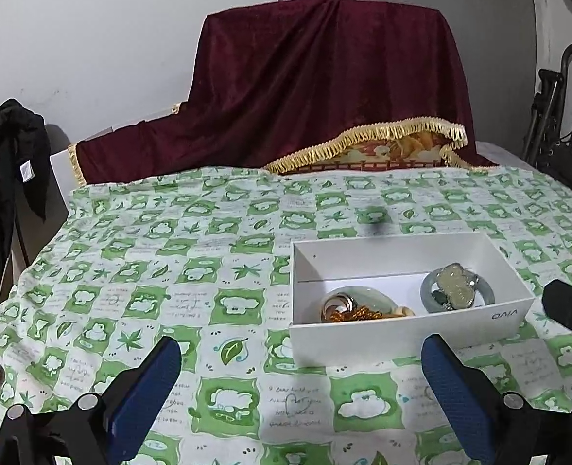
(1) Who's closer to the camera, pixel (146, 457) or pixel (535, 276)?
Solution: pixel (146, 457)
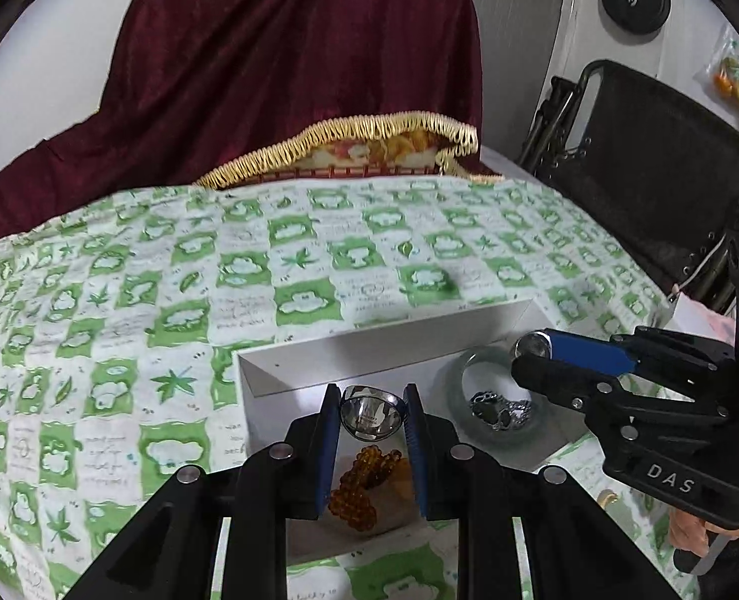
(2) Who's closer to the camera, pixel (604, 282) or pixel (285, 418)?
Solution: pixel (285, 418)
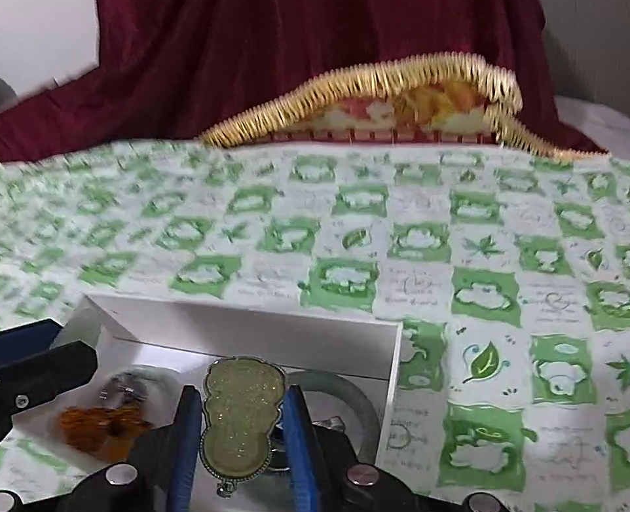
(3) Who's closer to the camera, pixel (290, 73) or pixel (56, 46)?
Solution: pixel (290, 73)
